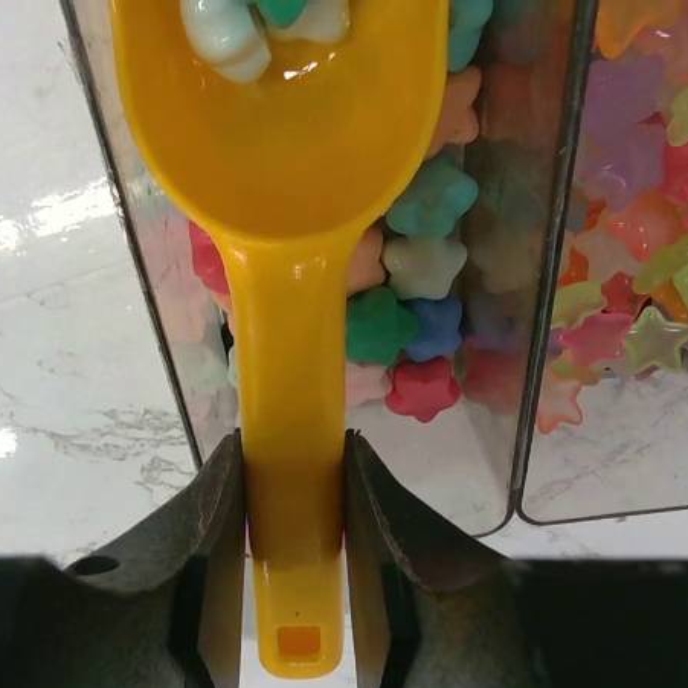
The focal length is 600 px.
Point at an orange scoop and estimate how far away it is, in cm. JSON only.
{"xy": [293, 229], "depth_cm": 10.6}
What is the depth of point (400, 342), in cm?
16.7
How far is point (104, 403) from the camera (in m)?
0.205
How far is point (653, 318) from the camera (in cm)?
17.5
